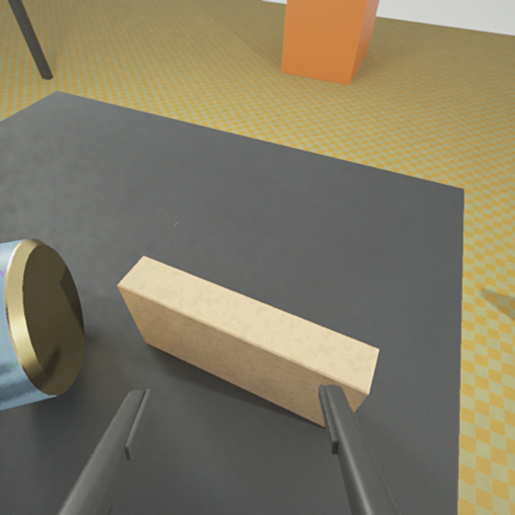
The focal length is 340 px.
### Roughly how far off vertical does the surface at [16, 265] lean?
around 45 deg

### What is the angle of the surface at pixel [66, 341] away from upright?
around 0 deg

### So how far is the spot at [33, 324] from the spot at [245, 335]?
around 9.7 centimetres

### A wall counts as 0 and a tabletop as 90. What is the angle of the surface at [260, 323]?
around 90 deg

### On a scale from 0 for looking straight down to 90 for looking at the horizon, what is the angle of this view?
around 40 deg

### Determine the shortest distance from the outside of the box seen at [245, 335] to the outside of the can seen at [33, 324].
around 3.7 centimetres

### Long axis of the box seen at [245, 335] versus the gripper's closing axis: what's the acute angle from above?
around 26 deg

